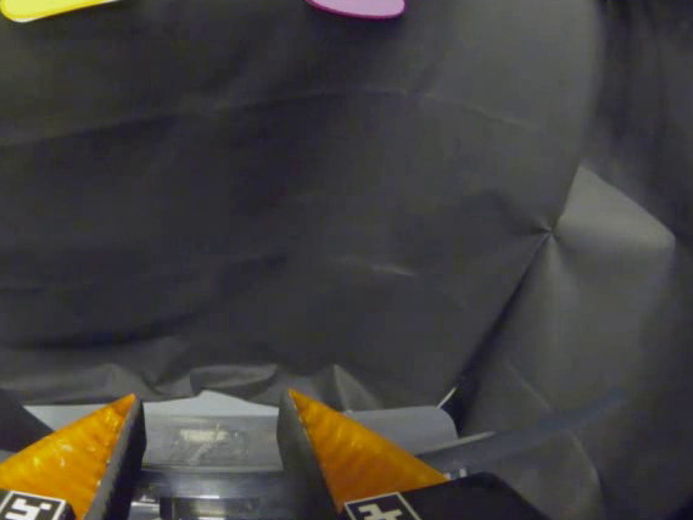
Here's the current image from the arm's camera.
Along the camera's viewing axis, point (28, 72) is 28.7 cm out.
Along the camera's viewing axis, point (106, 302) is 71.7 cm out.
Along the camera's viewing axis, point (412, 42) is 44.6 cm out.
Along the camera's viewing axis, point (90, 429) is 9.6 cm out.
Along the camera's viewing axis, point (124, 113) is 39.6 cm out.
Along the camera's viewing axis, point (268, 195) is 60.8 cm out.
